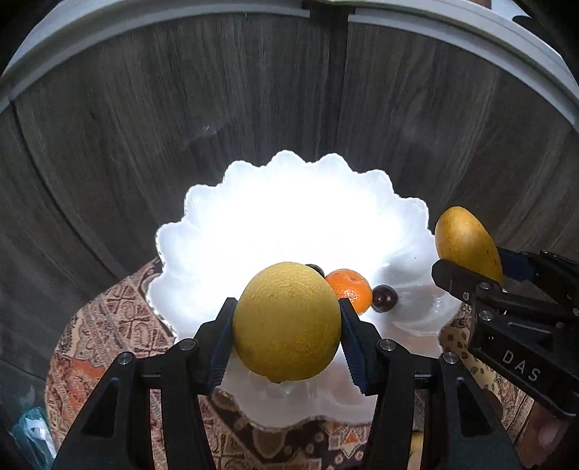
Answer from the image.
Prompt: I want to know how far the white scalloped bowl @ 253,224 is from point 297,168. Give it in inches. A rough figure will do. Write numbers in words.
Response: four inches

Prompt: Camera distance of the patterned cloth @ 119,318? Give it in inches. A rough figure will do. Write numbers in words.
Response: eight inches

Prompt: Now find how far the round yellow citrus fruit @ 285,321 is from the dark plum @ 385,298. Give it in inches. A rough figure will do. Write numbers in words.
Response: six inches

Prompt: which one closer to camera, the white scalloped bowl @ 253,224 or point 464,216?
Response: point 464,216

